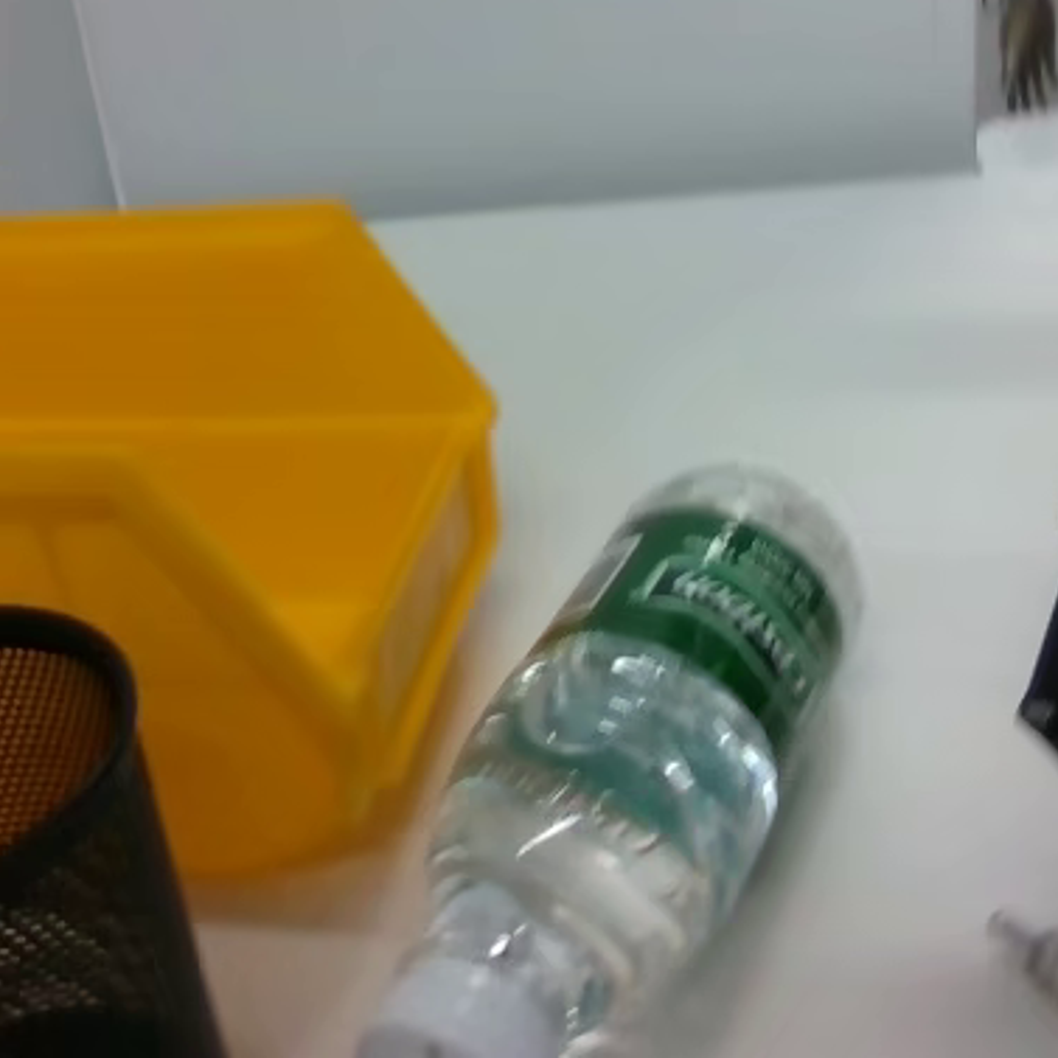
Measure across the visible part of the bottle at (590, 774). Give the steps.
Actual span ≈ 6.1 cm
Edge pixels: (474, 727), (762, 845)
Apparent span = √((762 - 474)² + (845 - 727)²) = 311 px
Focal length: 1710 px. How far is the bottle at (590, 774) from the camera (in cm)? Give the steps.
Depth = focal length × actual span / apparent span = 1710 × 6.1 / 311 = 33.5 cm
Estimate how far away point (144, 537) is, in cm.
33.7
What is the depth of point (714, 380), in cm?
59.1
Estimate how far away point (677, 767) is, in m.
0.33
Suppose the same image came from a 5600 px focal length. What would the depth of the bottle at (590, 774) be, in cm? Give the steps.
Depth = focal length × actual span / apparent span = 5600 × 6.1 / 311 = 109.8 cm
